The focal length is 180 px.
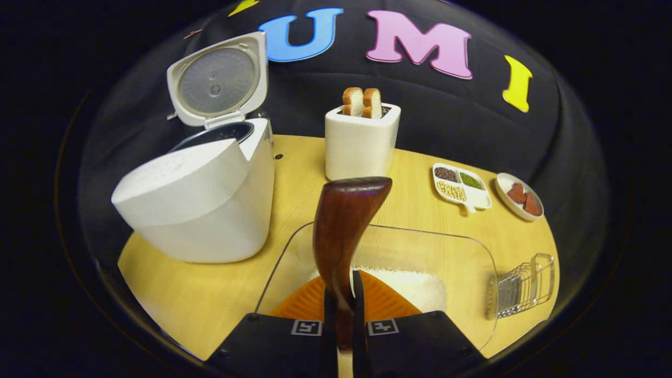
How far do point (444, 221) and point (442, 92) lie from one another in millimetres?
474

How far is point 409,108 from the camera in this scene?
1.637 ft

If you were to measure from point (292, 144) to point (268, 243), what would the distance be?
394 millimetres

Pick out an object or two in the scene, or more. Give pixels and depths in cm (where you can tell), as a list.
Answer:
- clear dish [430, 257]
- rice cooker [201, 203]: 11.8 cm
- white chopstick holder [361, 144]: 28.8 cm
- wooden table [170, 291]
- wooden spoon [342, 230]: 7.4 cm

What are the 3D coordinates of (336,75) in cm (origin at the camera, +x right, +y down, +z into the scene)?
(-0.3, -43.2, 48.1)

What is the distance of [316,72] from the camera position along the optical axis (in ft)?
1.582

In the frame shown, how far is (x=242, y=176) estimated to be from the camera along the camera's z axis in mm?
152

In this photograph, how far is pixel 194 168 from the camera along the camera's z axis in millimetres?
100

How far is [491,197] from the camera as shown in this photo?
0.327m

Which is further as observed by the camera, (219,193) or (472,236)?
(472,236)

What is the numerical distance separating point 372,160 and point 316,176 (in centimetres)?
14.7

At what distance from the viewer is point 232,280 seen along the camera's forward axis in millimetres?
194

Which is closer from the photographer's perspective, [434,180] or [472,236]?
[472,236]

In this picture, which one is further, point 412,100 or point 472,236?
point 412,100

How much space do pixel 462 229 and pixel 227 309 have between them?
41.9 cm

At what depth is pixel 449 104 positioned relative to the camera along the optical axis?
43.7 centimetres

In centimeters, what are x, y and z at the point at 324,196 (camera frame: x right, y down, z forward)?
(-0.5, 0.3, 7.0)

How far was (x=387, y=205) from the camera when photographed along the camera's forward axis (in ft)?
1.062
